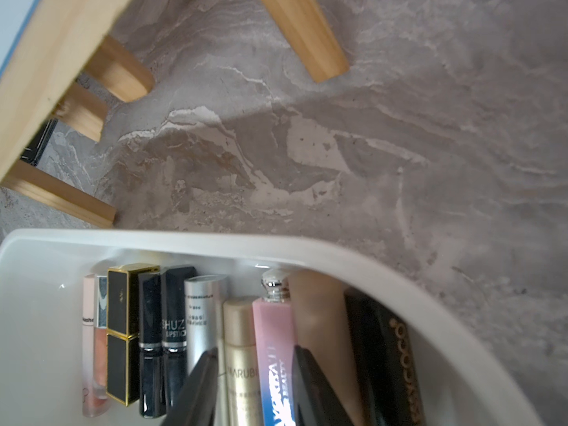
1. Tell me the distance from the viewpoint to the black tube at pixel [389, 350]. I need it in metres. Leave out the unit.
0.093
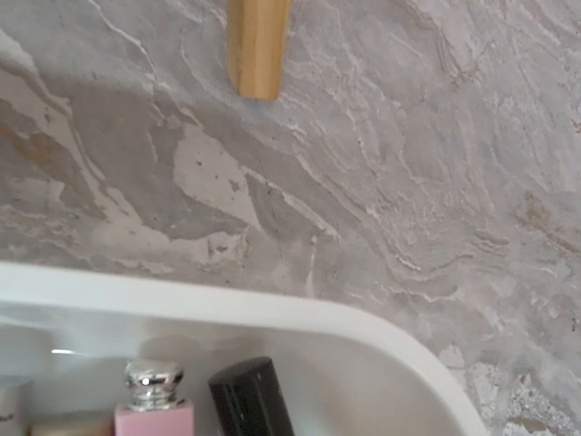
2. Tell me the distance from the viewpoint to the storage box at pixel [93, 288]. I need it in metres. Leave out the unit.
0.073
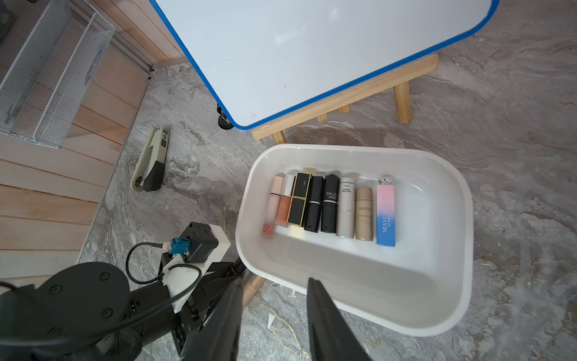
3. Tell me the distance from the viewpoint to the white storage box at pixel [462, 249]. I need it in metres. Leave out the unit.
0.183
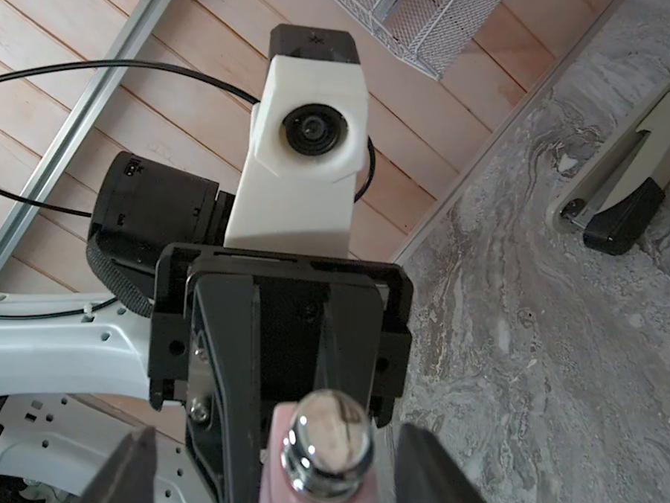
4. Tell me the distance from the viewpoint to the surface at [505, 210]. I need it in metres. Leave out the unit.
0.570
